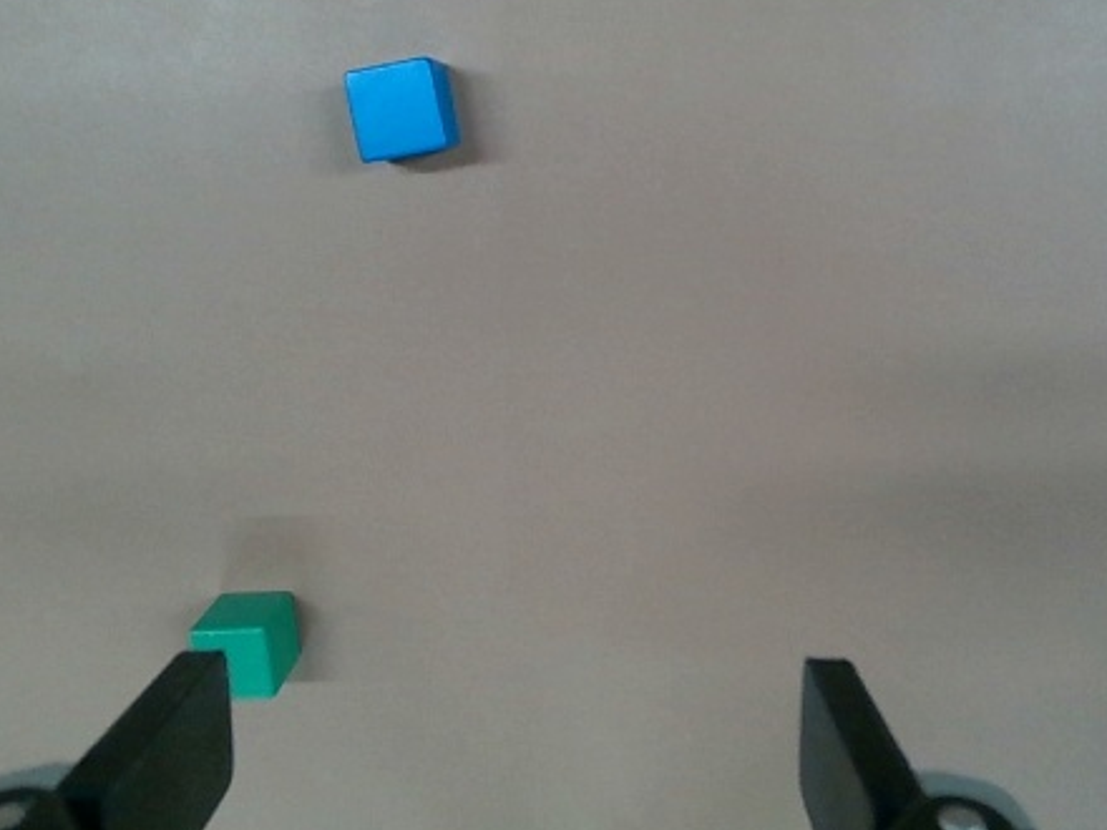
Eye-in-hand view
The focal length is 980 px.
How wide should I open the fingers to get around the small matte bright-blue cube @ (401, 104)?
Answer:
5.3 centimetres.
